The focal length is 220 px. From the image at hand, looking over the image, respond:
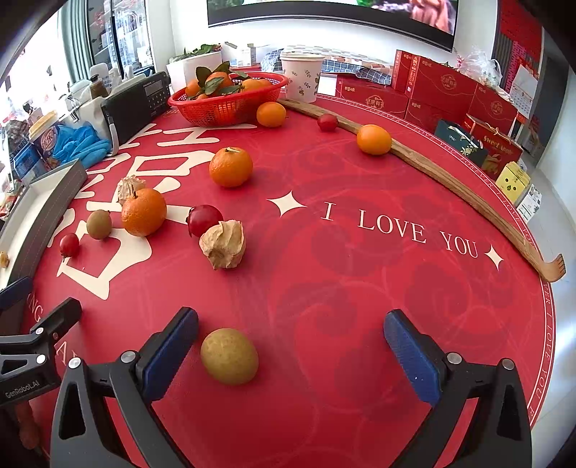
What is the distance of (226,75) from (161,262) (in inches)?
9.33

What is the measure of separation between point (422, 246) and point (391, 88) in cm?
141.8

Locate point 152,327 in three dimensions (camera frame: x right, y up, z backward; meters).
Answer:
(-0.081, -0.047, -0.106)

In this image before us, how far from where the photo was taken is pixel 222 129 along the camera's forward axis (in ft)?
0.807

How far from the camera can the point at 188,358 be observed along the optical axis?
0.098m

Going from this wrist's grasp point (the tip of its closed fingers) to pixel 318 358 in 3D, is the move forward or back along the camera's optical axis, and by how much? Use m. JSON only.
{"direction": "back", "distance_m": 0.029}

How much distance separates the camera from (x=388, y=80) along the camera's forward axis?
102.4 centimetres

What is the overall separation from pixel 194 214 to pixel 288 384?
0.112m

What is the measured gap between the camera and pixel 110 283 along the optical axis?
0.120 meters

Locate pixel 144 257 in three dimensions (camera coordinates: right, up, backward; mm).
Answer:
(-104, -8, -134)

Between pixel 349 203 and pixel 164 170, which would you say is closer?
pixel 349 203

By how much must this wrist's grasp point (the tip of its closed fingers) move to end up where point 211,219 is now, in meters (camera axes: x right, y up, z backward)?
(-0.050, 0.053, -0.002)

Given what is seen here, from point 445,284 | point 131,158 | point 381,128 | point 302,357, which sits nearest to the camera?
point 302,357

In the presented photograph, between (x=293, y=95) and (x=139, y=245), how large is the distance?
1.010 feet

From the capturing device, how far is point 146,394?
0.051 metres

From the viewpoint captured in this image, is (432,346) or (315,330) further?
(315,330)

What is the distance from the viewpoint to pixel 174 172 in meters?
0.191

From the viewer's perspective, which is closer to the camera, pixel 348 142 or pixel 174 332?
pixel 174 332

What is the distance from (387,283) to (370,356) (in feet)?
0.150

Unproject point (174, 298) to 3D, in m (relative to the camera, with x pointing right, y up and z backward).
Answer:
(-0.069, -0.031, -0.117)

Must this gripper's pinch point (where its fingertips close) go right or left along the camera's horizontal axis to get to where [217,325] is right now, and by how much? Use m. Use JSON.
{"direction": "left", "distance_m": 0.040}

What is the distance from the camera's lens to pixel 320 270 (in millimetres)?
130

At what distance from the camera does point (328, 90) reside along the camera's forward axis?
1177 millimetres

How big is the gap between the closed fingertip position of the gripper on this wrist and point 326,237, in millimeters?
50

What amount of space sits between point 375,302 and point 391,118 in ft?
1.024

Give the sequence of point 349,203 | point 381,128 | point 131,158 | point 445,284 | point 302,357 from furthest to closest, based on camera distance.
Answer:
point 131,158, point 381,128, point 349,203, point 445,284, point 302,357

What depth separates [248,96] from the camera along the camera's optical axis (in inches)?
7.88
